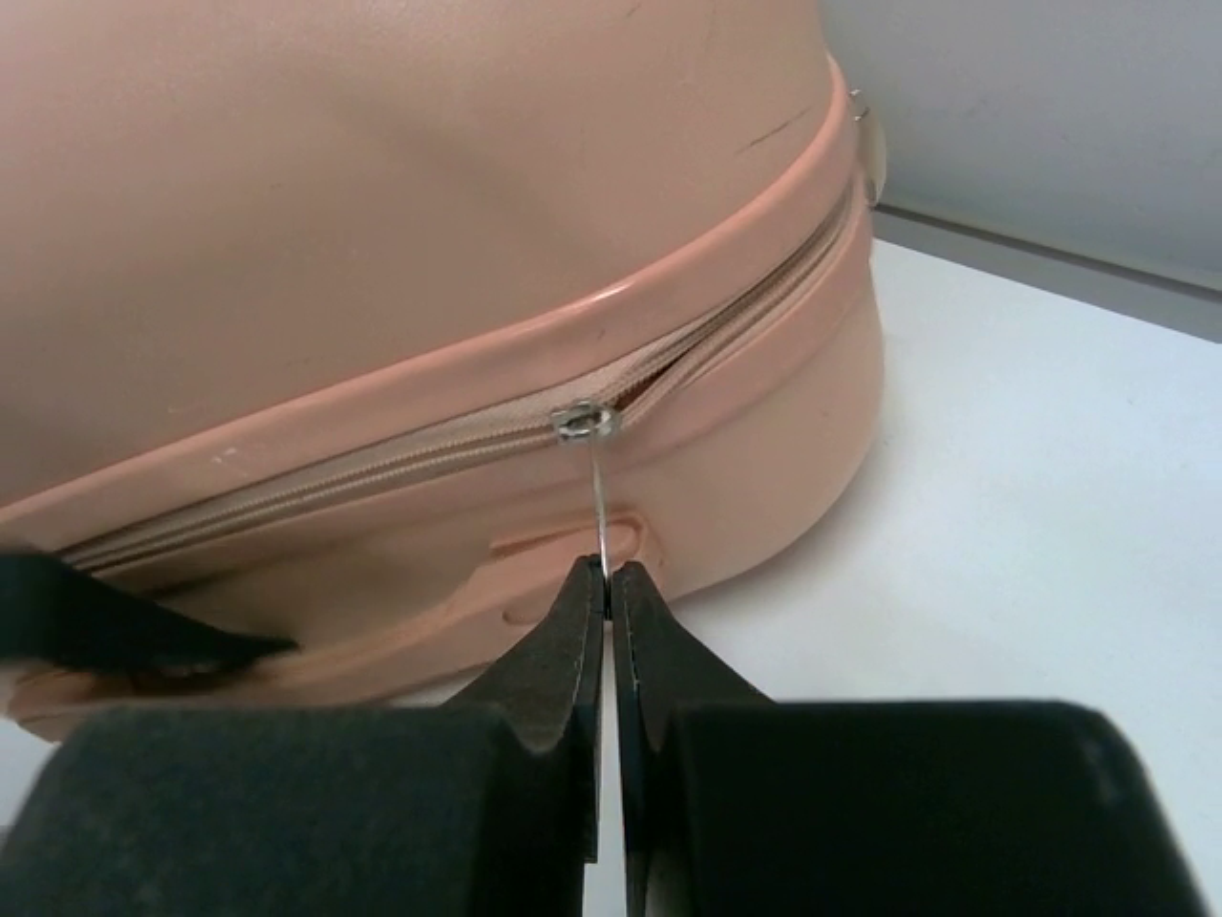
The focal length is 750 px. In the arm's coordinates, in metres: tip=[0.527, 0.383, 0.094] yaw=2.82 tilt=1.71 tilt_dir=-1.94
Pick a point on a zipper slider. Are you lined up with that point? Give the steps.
Zipper slider: pixel (579, 419)
Going straight down, the gripper lands at: (742, 798)
Error right in the picture ≈ 0.000 m
Error up in the picture ≈ 0.032 m
Picture right, in the arm's axes = (cos(yaw), sin(yaw)) = (cos(2.82), sin(2.82)) = (-0.949, 0.316)
Picture up, in the arm's axes = (-sin(yaw), cos(yaw)) = (-0.316, -0.949)
Move = error right * picture right + error up * picture up = 0.000 * (-0.949, 0.316) + 0.032 * (-0.316, -0.949) = (-0.010, -0.030) m
Goal = tip + move = (0.527, 0.383) + (-0.010, -0.030) = (0.517, 0.353) m
Distance to move = sqrt((-0.010)^2 + (-0.030)^2) = 0.032 m
Lined up (within 0.02 m)? 0.032 >= 0.02, so no
